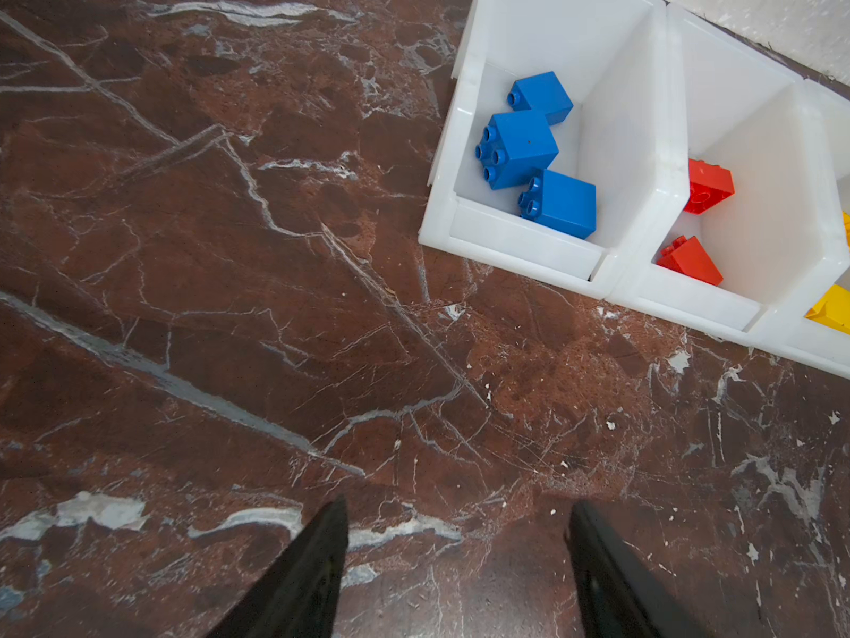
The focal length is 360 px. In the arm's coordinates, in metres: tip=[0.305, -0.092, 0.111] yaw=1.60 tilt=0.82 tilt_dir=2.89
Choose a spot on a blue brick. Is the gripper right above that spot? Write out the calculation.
Blue brick: at (560, 200)
Going straight down, the gripper lands at: (397, 483)
Offset right in the image ≈ 0.089 m
Offset up in the image ≈ 0.153 m
Image right, in the arm's axes = (cos(yaw), sin(yaw)) = (cos(1.60), sin(1.60)) = (-0.029, 1.000)
Image up, in the arm's axes = (-sin(yaw), cos(yaw)) = (-1.000, -0.029)
Move = offset right · image right + offset up · image up = 0.089 · (-0.029, 1.000) + 0.153 · (-1.000, -0.029) = (-0.156, 0.085) m
Goal = tip + move = (0.305, -0.092) + (-0.156, 0.085) = (0.149, -0.007) m
Length of the move = √((-0.156)² + 0.085²) = 0.178 m
Lined up (within 0.02 m)? 0.178 ≥ 0.02, so no
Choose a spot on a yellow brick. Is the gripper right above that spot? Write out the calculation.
Yellow brick: at (836, 311)
Going straight down, the gripper lands at: (397, 483)
Offset right in the image ≈ 0.326 m
Offset up in the image ≈ 0.108 m
Image right, in the arm's axes = (cos(yaw), sin(yaw)) = (cos(1.60), sin(1.60)) = (-0.029, 1.000)
Image up, in the arm's axes = (-sin(yaw), cos(yaw)) = (-1.000, -0.029)
Move = offset right · image right + offset up · image up = 0.326 · (-0.029, 1.000) + 0.108 · (-1.000, -0.029) = (-0.117, 0.323) m
Goal = tip + move = (0.305, -0.092) + (-0.117, 0.323) = (0.188, 0.231) m
Length of the move = √((-0.117)² + 0.323²) = 0.344 m
Lined up (within 0.02 m)? 0.344 ≥ 0.02, so no
